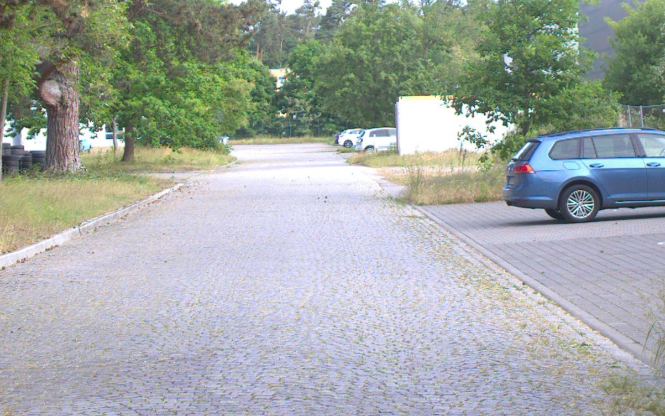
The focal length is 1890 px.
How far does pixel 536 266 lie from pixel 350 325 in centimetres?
745

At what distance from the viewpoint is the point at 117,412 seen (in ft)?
34.3

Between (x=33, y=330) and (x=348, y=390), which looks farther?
(x=33, y=330)

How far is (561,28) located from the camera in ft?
138

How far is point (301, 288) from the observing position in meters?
18.9

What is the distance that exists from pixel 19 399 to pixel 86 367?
139cm

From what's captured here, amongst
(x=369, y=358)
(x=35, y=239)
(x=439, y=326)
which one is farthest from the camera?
(x=35, y=239)

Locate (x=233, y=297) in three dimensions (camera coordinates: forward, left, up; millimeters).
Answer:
(17910, 935, -842)

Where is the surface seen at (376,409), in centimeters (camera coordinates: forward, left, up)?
(1058, -25, -111)

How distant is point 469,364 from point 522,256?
38.5ft

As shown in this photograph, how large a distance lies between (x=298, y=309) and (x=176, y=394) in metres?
5.46

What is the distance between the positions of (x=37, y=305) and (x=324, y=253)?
6854 millimetres

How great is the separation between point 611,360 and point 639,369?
0.42 meters

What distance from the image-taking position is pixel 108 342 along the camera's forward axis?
565 inches

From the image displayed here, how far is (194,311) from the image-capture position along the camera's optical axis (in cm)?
1664

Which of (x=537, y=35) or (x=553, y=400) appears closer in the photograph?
(x=553, y=400)

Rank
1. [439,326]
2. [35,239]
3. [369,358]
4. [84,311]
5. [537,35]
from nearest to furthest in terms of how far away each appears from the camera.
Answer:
[369,358] → [439,326] → [84,311] → [35,239] → [537,35]

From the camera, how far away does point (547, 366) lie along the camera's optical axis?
1284 cm

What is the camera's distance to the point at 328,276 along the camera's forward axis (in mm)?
20472

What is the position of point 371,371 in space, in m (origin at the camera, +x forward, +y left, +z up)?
(12.25, -0.25, -1.05)

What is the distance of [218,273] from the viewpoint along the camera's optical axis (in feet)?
69.4

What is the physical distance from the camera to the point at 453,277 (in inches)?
806

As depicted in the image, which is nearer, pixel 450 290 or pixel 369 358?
pixel 369 358
